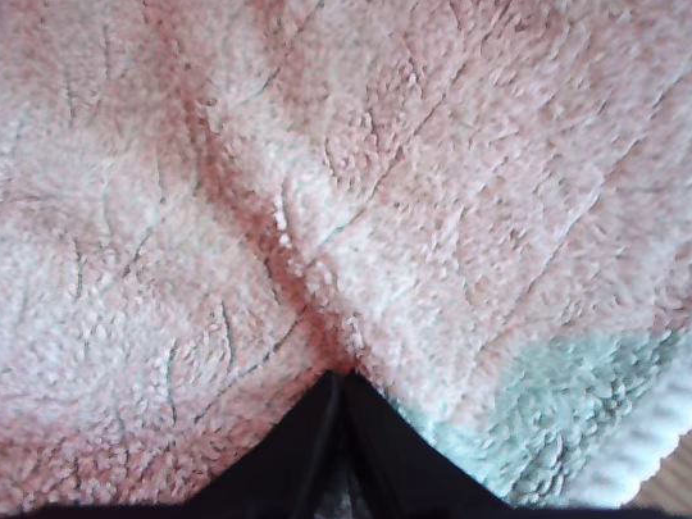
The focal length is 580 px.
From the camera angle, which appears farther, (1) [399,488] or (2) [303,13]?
(2) [303,13]

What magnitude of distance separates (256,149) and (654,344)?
0.11m

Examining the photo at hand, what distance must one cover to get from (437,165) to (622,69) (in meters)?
0.05

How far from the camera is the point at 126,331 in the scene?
14.7cm

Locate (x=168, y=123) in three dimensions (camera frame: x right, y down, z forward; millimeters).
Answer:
(-50, -38, 162)

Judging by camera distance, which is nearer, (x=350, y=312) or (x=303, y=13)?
(x=350, y=312)

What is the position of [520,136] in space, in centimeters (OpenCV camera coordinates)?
(4.3, -3.0, 14.3)

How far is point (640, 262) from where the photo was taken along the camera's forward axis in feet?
0.45

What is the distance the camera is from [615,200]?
0.14 meters

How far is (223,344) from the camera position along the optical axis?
0.14 meters

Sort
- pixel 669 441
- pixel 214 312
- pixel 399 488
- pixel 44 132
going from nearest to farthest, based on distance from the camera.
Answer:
1. pixel 399 488
2. pixel 669 441
3. pixel 214 312
4. pixel 44 132

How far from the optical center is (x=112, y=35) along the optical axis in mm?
172

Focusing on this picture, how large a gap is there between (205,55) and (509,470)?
5.26 inches

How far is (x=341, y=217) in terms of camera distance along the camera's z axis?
0.469 ft

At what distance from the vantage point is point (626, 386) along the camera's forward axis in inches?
5.28

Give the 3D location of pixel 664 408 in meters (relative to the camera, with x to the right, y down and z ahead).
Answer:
(0.069, 0.032, 0.128)

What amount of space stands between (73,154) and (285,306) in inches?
3.06

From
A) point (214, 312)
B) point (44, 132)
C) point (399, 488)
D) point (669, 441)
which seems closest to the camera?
point (399, 488)

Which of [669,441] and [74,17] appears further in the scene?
[74,17]

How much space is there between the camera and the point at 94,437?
0.466ft

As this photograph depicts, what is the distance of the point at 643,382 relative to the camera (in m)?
0.13

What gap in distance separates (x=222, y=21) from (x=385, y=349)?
10.4cm

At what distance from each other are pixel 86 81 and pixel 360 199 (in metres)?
0.09
